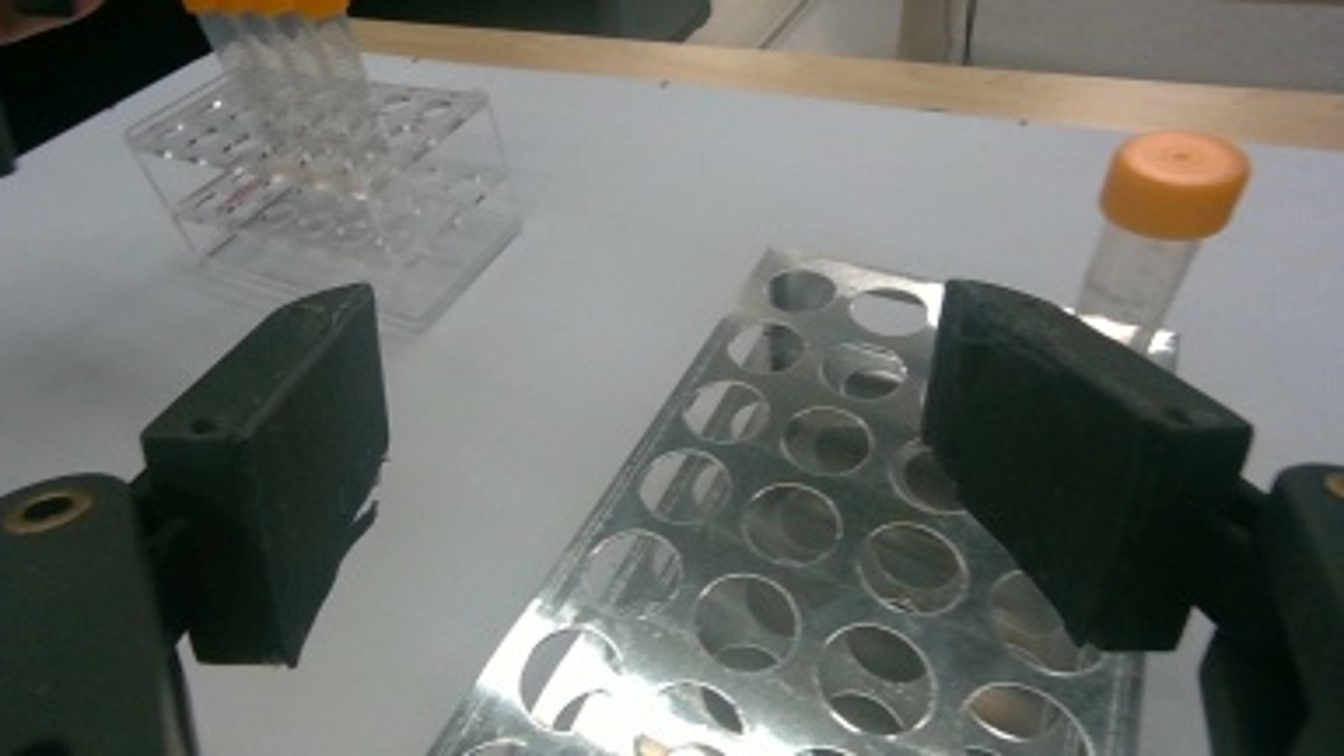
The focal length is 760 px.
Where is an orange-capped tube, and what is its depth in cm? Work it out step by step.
Pixel: (1181, 169)
Opposite edges: (1105, 196), (1196, 254)
Apparent size = √((1196 - 1105)² + (254 - 196)²) = 108 px
Real size ≈ 2.0 cm
Depth = focal length × real size / apparent size = 760 × 2.0 / 108 = 14.1 cm
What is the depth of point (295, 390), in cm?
7.6
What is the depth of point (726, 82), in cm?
50.8
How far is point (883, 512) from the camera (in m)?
0.152
